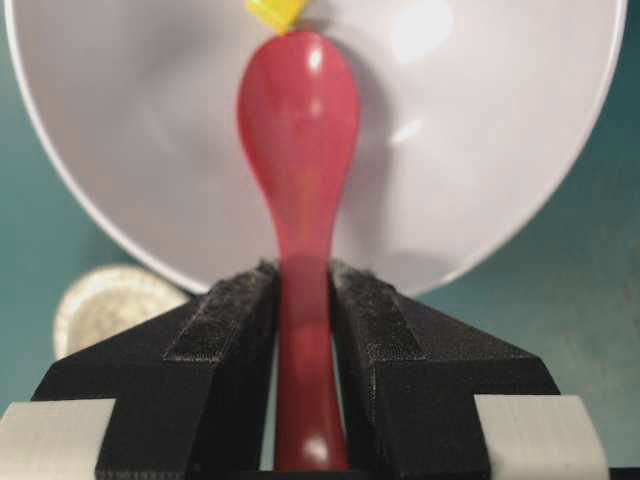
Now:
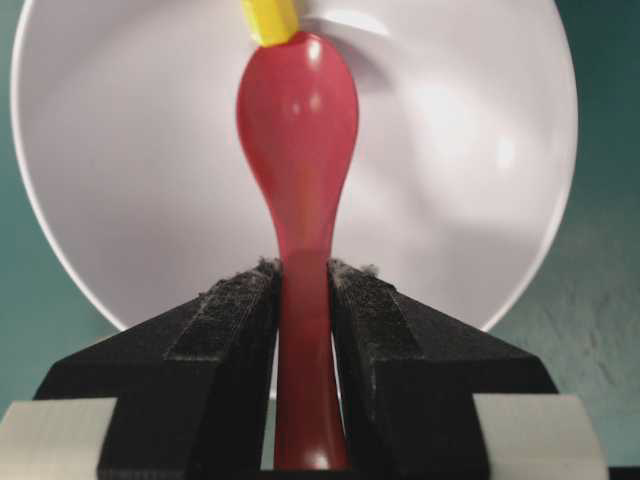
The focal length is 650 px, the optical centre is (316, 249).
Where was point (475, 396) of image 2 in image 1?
on the gripper
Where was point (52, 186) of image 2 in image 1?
[44, 60]
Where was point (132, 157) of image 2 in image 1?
[135, 47]
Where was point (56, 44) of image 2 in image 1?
out of view
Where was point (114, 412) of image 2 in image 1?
on the gripper
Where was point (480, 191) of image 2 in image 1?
[517, 87]
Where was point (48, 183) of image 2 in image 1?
[40, 55]
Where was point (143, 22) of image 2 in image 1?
out of view
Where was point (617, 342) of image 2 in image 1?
out of view
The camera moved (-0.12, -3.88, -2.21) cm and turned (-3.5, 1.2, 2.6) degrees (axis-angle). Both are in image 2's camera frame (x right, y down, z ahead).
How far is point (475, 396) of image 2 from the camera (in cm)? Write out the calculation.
In image 1: it moves with the camera, so can't triangulate
Depth ≈ 8.1 cm
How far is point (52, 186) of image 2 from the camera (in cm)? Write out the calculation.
In image 1: (44, 60)
Lens distortion: small
Without the rotation = (44, 60) rotated by (3.5, -1.2, -2.6) degrees = (13, 27)
Shift in y = 27 − 186 = -159 px
Pixels from centre = 27 − 249 = -222 px
Depth = (focal length × move down − pixels from centre × move ahead) / shift = (650 × (-3.88) − (-222) × (-2.21)) / (-159) = (-2522 − 490.62) / (-159) = -3012.62 / (-159) = 18.9 cm
